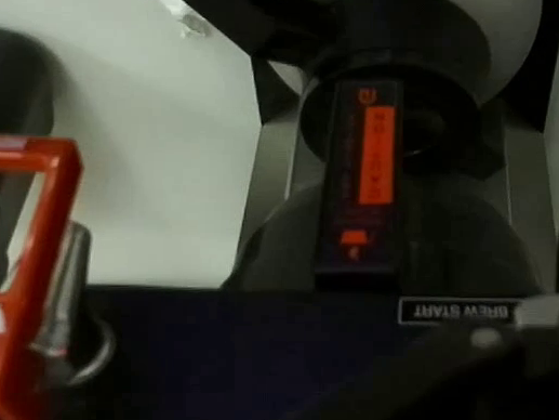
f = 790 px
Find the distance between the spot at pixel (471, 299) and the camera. 0.218 m.
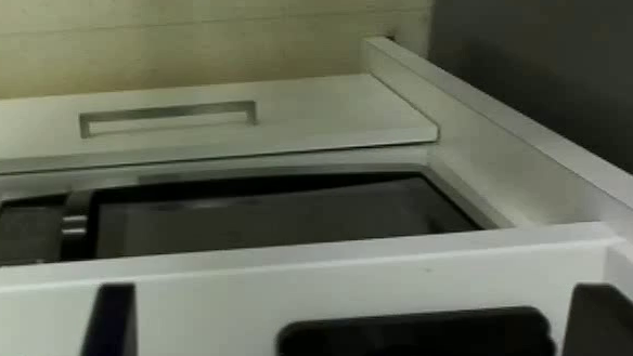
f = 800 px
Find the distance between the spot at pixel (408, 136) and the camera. 1.070 m.
